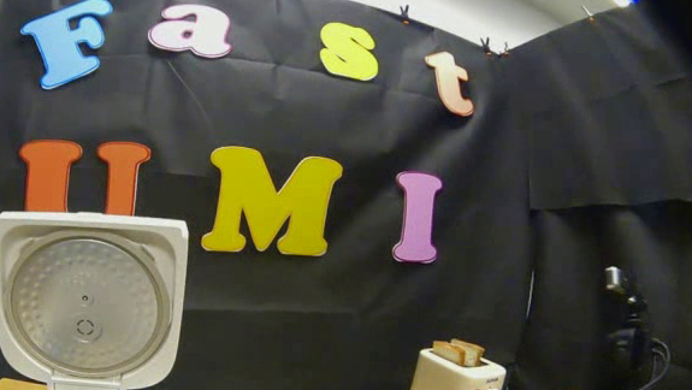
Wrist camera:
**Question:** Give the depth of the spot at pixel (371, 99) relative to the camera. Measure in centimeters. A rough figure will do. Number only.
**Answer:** 117

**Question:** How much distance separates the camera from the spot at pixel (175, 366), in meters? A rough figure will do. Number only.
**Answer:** 0.80

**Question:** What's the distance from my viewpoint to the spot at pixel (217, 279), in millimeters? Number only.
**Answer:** 899

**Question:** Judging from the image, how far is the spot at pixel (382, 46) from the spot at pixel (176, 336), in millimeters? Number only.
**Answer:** 1218

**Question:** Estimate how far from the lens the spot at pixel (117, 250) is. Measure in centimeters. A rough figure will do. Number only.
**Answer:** 35

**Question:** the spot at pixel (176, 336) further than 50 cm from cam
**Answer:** no

